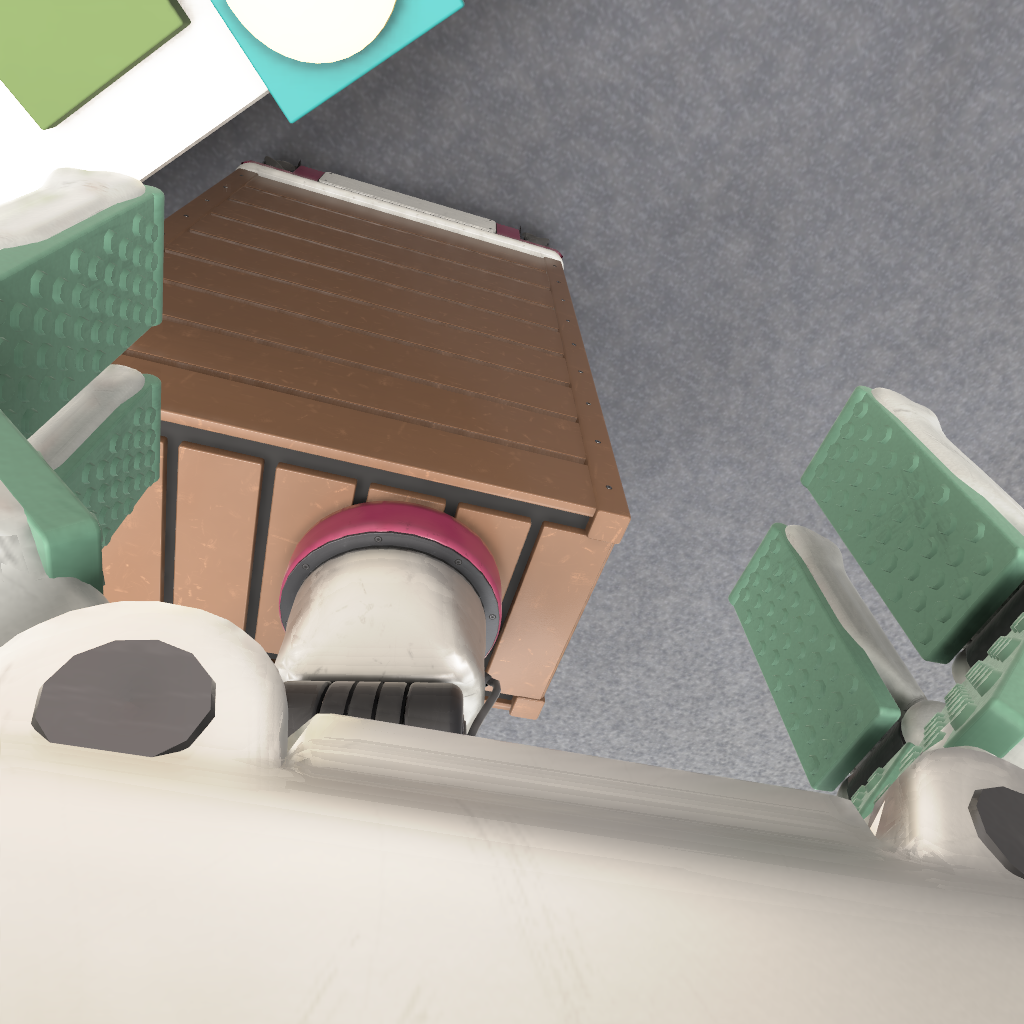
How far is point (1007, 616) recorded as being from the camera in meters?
0.09

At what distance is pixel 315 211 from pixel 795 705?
3.430ft

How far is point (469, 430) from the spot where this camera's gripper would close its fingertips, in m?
0.51

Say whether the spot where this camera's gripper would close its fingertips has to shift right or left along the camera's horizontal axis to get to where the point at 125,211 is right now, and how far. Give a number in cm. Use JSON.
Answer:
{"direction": "left", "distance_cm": 4.7}

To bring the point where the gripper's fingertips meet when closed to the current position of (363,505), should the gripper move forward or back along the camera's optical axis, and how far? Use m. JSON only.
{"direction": "forward", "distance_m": 0.441}

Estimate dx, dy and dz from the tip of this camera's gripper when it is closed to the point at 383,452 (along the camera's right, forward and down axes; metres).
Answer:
(-0.097, 0.439, -0.032)

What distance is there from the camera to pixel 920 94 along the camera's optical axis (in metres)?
1.18

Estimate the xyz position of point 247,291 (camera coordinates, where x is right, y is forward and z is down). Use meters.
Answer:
(-0.266, 0.736, -0.222)

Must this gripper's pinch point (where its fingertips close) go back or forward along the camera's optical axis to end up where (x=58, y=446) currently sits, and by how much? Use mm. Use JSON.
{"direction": "back", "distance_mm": 30}

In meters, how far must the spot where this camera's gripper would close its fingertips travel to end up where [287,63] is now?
0.48

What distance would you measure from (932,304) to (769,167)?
43.2 centimetres

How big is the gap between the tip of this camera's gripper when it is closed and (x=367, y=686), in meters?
0.37

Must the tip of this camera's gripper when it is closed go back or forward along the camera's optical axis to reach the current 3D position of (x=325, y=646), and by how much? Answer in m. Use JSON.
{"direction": "forward", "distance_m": 0.374}

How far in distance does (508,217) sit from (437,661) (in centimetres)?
98.6

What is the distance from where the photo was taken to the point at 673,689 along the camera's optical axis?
6.534ft

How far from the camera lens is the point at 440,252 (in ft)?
3.36

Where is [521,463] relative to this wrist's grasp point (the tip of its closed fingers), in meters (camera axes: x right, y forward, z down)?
(0.010, 0.486, -0.026)

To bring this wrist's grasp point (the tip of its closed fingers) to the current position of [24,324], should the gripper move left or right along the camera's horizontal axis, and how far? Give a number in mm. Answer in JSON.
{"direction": "left", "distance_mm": 48}

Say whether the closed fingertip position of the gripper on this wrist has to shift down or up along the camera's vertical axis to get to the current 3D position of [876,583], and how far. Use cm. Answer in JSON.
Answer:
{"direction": "down", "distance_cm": 2.5}

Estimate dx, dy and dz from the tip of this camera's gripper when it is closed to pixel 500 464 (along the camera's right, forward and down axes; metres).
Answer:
(-0.007, 0.475, -0.025)
